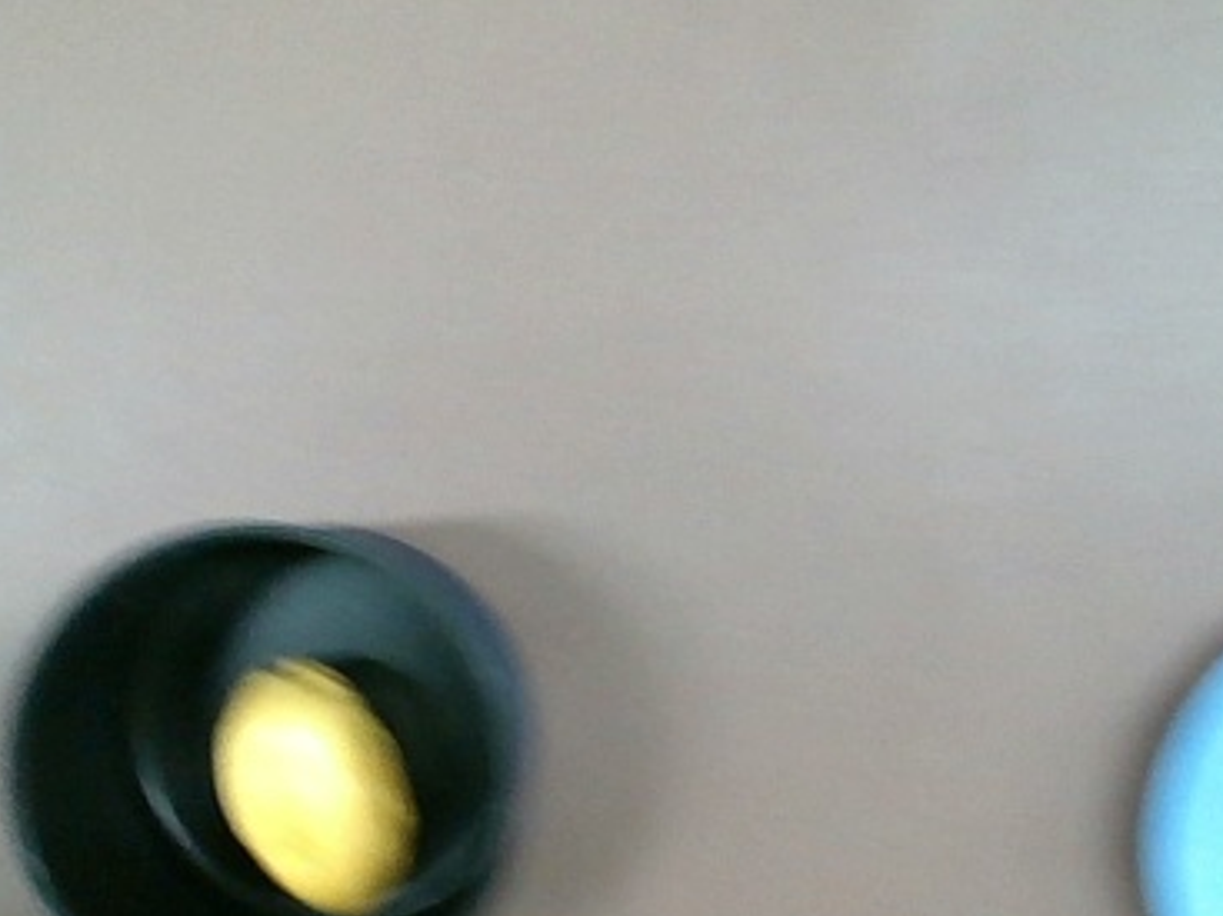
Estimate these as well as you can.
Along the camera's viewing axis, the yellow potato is 17.2 in out.
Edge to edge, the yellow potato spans 2.4 in.
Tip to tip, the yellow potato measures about 3.5 in.
